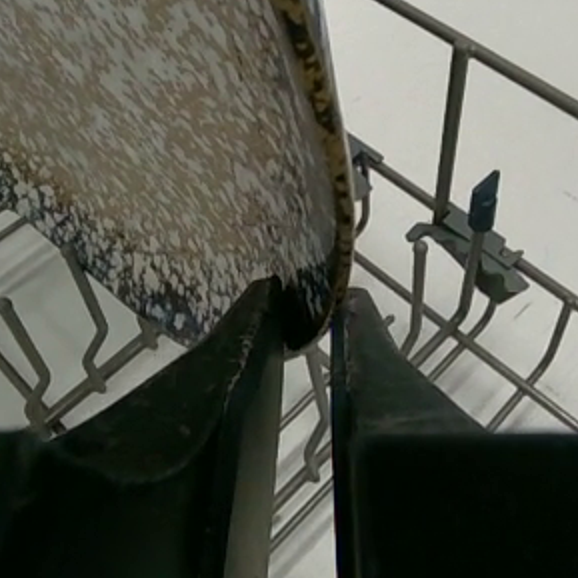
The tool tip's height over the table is 17.8 cm.
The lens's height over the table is 30.5 cm.
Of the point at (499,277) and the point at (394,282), the point at (394,282) is lower.
